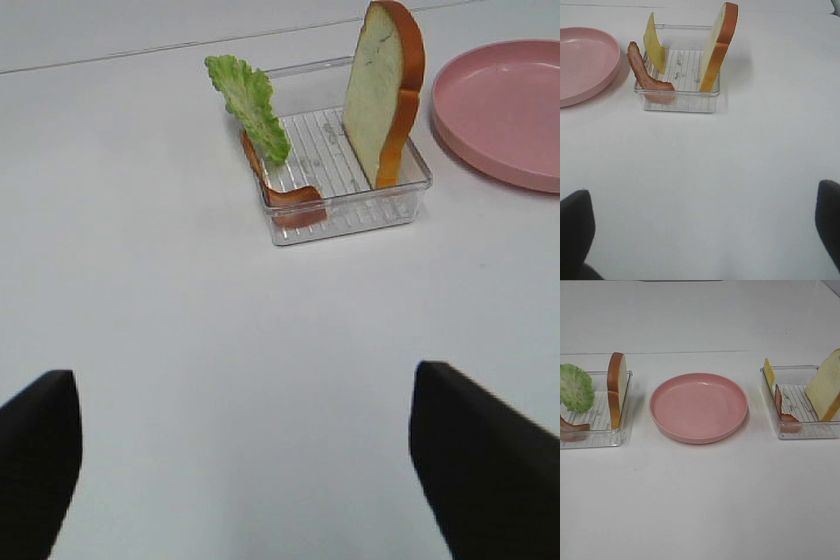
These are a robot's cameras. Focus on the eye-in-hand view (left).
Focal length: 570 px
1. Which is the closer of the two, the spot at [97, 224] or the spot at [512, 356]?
the spot at [512, 356]
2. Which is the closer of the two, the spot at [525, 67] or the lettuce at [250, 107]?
the lettuce at [250, 107]
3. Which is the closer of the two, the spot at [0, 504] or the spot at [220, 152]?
the spot at [0, 504]
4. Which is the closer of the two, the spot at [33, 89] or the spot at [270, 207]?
the spot at [270, 207]
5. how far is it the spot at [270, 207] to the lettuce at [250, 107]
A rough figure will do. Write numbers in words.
five inches
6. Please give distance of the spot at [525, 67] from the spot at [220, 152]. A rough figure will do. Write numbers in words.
thirteen inches
